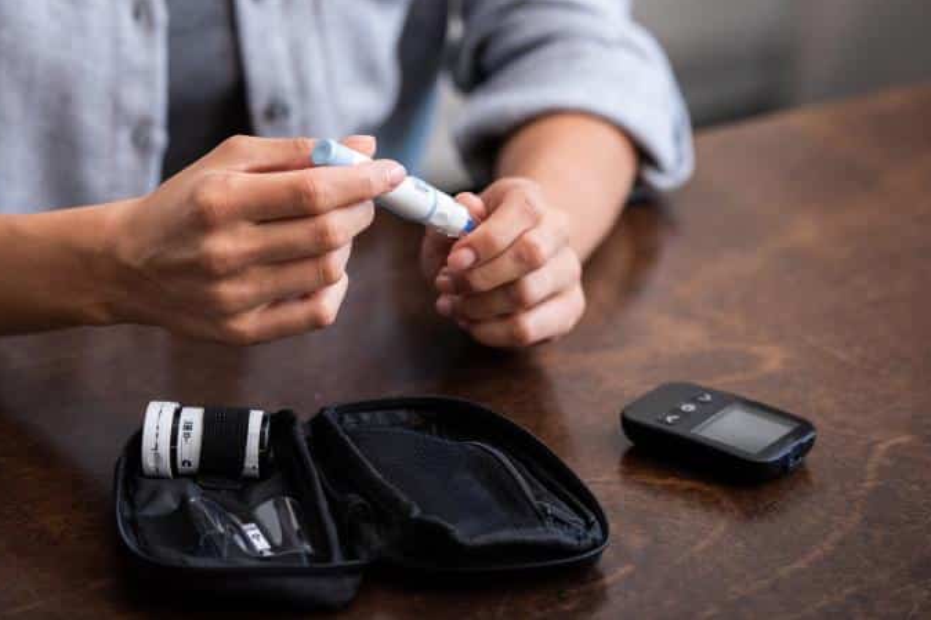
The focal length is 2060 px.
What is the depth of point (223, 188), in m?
0.933
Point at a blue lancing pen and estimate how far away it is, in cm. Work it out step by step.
Position in the image: (404, 194)
Endpoints: (315, 145), (471, 229)
Span in pixels = √((471 - 315)² + (229 - 145)²) = 177 px
Actual span ≈ 8.7 cm
Distance = focal length · actual span / span in pixels = 2060 · 8.7 / 177 = 101.3 cm
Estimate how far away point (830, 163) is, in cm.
133.9
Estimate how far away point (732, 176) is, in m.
1.327
